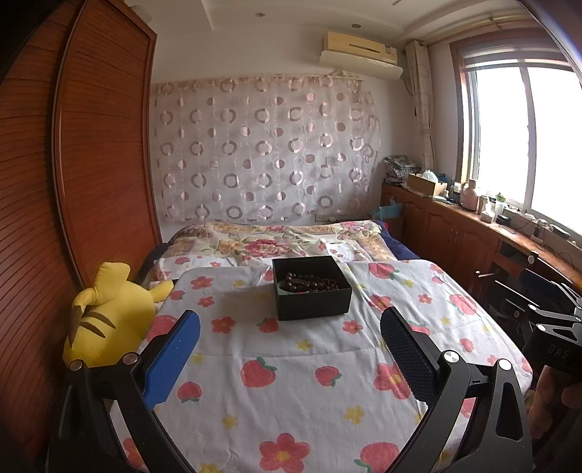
depth at the black open box at column 312, row 295	35.7 cm
depth reading for the yellow plush toy at column 109, row 317	45.3 cm
distance the yellow plush toy at column 109, row 317 to the folded floral quilt at column 276, row 240	104.1 cm
z offset the surface at column 380, row 149 from the surface at column 158, row 323	176.3 cm
